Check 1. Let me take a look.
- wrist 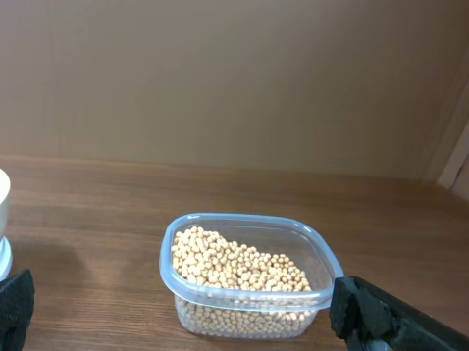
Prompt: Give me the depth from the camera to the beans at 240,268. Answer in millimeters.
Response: The depth is 308 mm.

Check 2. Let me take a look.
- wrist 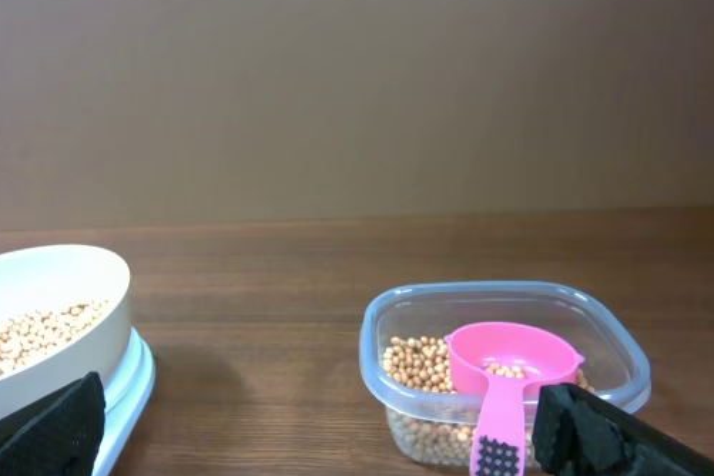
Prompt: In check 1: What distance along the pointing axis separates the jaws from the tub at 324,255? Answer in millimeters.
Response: About 171 mm along the axis.

